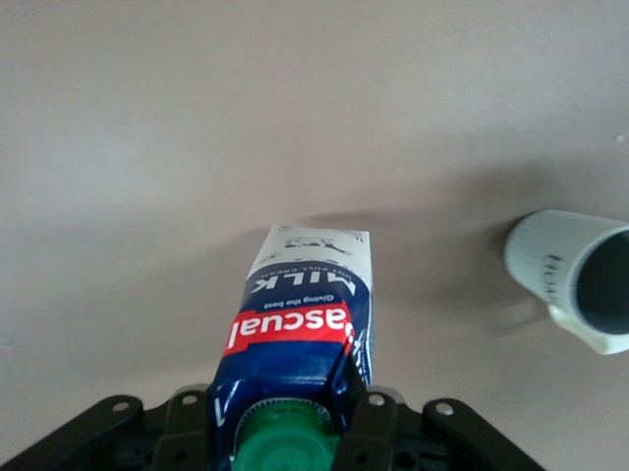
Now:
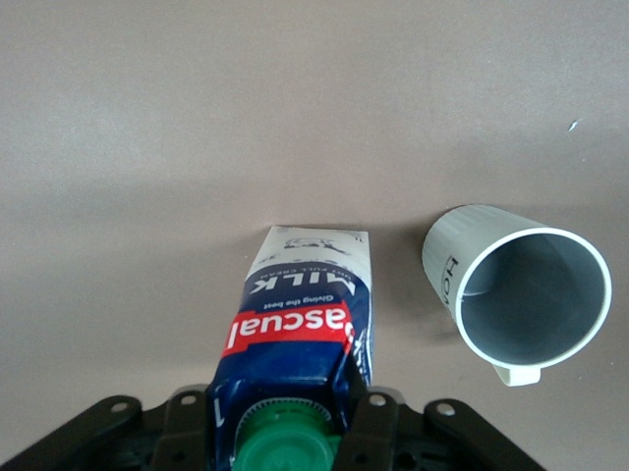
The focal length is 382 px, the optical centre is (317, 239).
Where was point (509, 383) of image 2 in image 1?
[606, 351]
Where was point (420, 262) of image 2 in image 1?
[501, 261]
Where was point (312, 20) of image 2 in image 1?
[404, 73]
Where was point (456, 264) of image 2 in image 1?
[558, 260]
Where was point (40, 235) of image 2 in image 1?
[173, 274]
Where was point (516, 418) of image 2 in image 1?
[590, 386]
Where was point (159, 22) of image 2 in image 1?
[278, 84]
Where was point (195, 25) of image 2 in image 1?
[308, 84]
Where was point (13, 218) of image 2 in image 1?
[149, 261]
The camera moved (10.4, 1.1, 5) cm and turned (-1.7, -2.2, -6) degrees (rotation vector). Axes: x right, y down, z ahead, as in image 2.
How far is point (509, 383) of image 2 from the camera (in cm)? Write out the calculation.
Same point in image 1: (606, 351)
Lens distortion: small
With the camera's turn undone = (606, 351) rotated by (1.7, 2.2, 6) degrees = (614, 373)
Parallax in x = 614 − 509 = 105 px
Pixels from centre = 614 − 317 = 297 px
Depth = (focal length × move right − pixels from centre × move ahead) ÷ parallax = (382 × 10.4 − 297 × 5) ÷ 105 = (3972.8 − 1485) ÷ 105 = 2487.8 ÷ 105 = 23.7 cm
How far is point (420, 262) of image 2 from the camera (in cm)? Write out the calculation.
Same point in image 1: (501, 261)
Lens distortion: small
With the camera's turn undone = (501, 261) rotated by (1.7, 2.2, 6) degrees = (516, 270)
Parallax in x = 516 − 420 = 96 px
Pixels from centre = 516 − 317 = 199 px
Depth = (focal length × move right − pixels from centre × move ahead) ÷ parallax = (382 × 10.4 − 199 × 5) ÷ 96 = (3972.8 − 995) ÷ 96 = 2977.8 ÷ 96 = 31.0 cm
